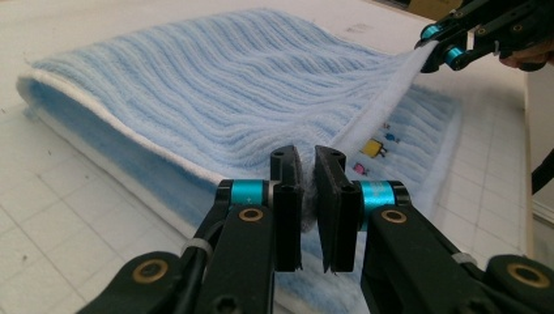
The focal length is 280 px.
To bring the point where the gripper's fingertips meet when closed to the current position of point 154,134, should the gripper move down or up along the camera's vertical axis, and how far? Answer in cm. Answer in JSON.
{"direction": "up", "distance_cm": 2.0}

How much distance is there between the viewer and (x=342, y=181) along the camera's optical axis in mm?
83

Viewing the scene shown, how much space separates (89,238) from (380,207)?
130 millimetres

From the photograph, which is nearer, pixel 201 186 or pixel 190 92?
pixel 201 186

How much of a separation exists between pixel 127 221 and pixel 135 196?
0.051 feet

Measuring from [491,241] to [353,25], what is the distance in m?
0.35

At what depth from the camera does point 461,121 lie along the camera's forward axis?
10.14 inches

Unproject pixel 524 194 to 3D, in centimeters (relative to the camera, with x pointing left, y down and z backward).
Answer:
(-17.3, 2.7, -19.6)

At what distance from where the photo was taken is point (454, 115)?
26.1 centimetres

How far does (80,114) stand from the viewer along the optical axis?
178mm

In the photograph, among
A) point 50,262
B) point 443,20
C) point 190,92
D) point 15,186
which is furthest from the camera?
point 443,20

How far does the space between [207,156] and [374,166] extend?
4.32 inches

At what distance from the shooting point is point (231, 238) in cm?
6.2

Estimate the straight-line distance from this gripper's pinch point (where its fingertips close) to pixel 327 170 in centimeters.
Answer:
2.2

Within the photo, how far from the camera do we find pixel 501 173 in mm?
209

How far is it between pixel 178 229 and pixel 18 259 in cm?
6.5

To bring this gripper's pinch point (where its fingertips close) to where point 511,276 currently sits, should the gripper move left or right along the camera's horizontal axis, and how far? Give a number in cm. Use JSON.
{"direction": "right", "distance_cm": 3.3}

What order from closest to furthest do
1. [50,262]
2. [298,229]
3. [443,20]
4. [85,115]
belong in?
[298,229] → [50,262] → [85,115] → [443,20]

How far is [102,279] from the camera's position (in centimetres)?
11.8

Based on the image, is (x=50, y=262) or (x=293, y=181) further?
(x=50, y=262)

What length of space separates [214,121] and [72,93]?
0.277ft

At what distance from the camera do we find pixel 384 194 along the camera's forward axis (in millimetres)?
81

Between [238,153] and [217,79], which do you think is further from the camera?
[217,79]

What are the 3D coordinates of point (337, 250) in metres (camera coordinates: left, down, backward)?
(-0.018, 0.027, -0.080)

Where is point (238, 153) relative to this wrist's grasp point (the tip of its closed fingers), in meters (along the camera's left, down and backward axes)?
(0.034, -0.008, -0.061)

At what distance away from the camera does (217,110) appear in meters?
0.20

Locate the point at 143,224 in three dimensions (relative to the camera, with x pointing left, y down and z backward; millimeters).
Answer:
(66, 34, -140)
